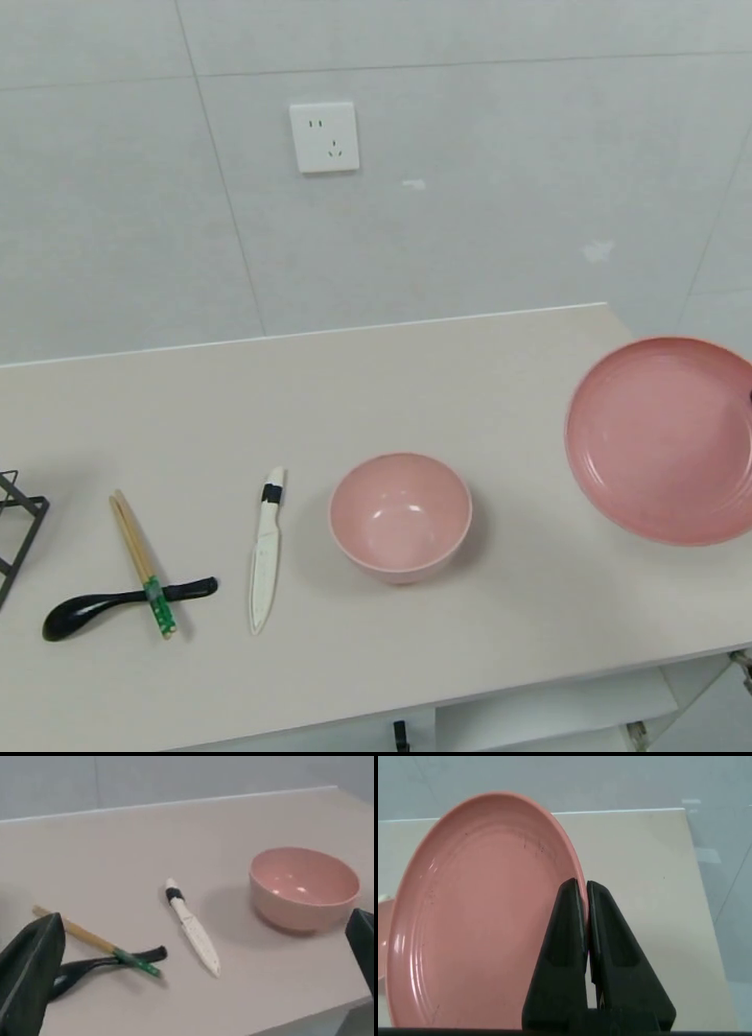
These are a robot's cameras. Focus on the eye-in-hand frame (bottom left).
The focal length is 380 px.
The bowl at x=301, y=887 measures 0.143 meters across.
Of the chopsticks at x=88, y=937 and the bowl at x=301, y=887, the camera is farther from the bowl.
